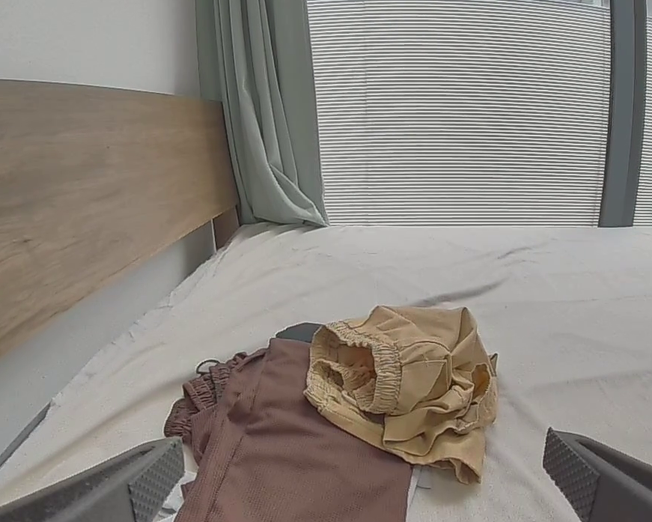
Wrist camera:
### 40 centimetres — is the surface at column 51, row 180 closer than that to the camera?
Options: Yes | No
No

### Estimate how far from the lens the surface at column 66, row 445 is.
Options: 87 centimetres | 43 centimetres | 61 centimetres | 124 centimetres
43 centimetres

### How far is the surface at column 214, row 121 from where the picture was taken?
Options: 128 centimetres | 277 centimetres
128 centimetres

